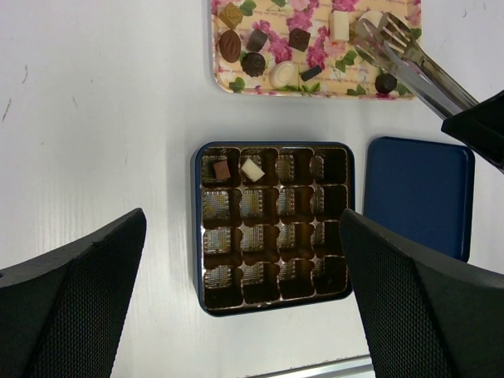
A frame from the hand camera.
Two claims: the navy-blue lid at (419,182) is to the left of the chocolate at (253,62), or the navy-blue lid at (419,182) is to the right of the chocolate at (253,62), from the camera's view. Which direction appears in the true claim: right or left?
Right
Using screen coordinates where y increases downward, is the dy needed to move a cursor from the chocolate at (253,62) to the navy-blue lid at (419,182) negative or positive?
Positive
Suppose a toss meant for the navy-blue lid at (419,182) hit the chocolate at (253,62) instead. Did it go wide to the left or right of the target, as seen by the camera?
Left
